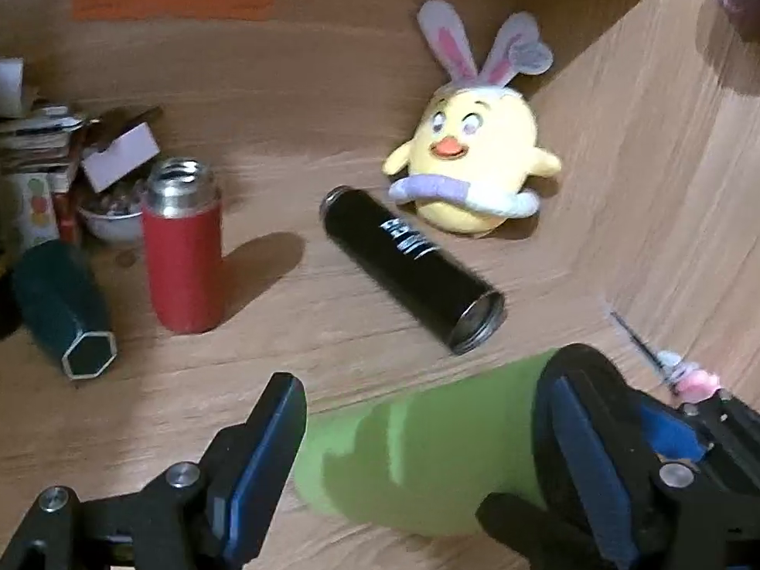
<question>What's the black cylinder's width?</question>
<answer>6.0 cm</answer>
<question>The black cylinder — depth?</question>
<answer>39.8 cm</answer>
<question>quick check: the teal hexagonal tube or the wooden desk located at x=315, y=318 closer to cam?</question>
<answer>the teal hexagonal tube</answer>
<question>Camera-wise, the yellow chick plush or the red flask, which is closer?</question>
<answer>the red flask</answer>
